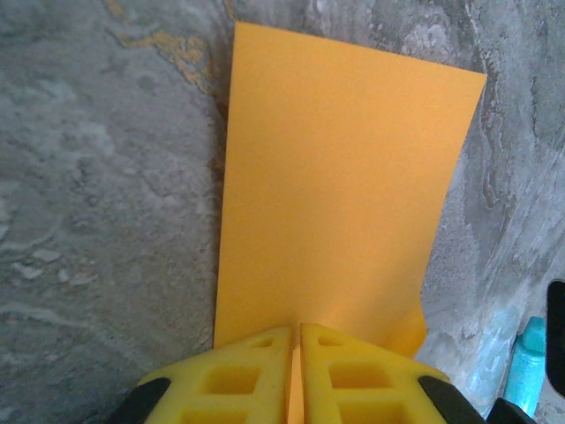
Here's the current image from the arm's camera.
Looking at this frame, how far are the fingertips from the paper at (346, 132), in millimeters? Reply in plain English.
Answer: The straight-line distance between the gripper tips and the paper is 56 mm.
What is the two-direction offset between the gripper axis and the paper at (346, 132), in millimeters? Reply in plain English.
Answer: The sideways and vertical offset from the gripper's axis to the paper at (346, 132) is 12 mm right and 54 mm up.
